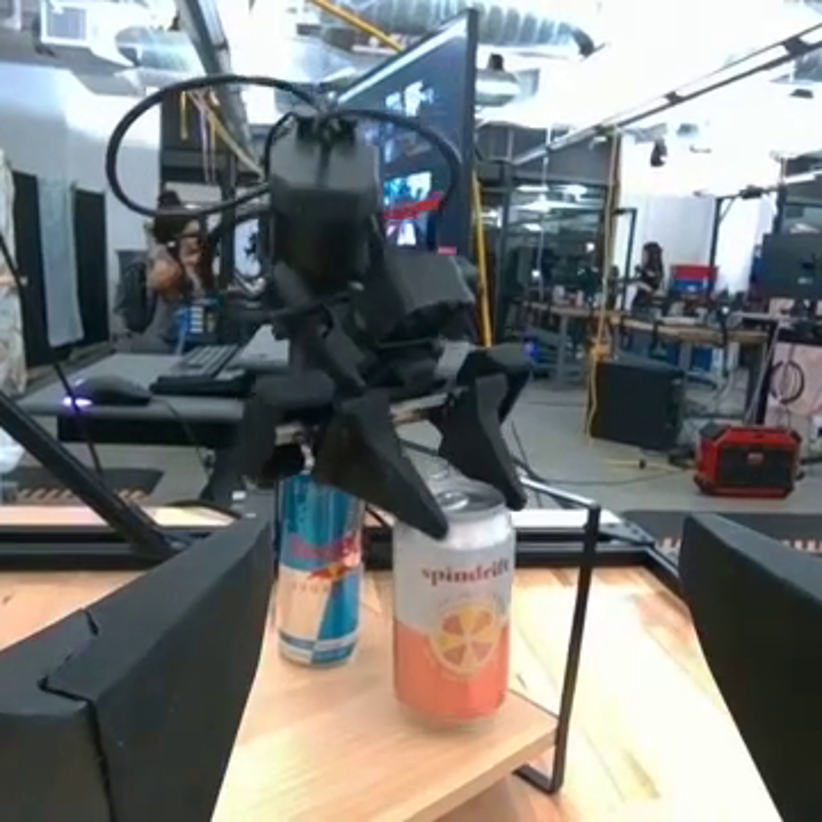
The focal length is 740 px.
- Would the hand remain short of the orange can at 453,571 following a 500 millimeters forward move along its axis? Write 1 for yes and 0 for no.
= 0
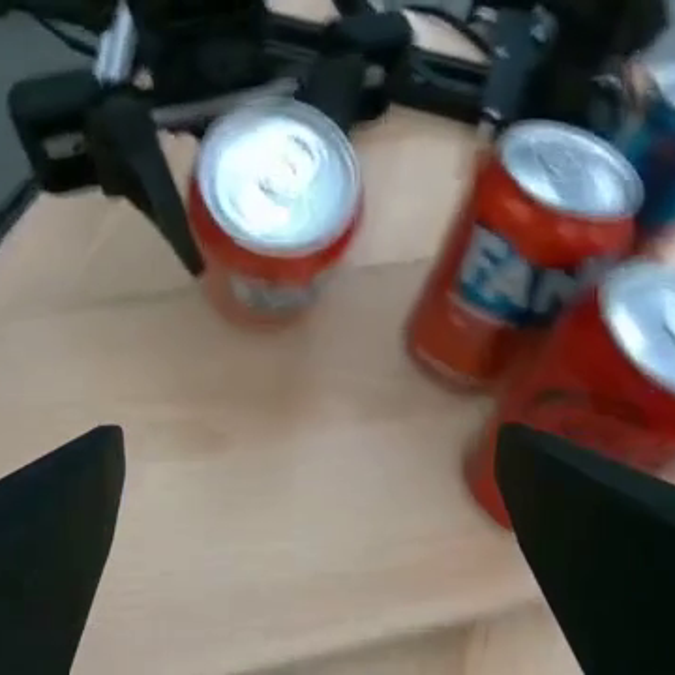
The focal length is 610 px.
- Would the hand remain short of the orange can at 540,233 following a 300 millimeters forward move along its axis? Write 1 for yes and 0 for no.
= 0
